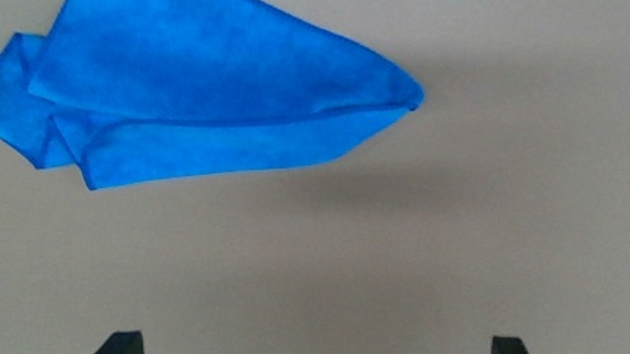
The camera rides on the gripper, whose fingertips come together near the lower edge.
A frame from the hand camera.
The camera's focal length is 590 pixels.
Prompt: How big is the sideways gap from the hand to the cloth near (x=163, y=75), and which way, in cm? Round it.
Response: About 14 cm to the left.

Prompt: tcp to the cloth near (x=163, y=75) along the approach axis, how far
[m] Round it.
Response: 0.31 m forward.

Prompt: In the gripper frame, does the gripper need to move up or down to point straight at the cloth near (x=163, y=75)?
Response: It's up.

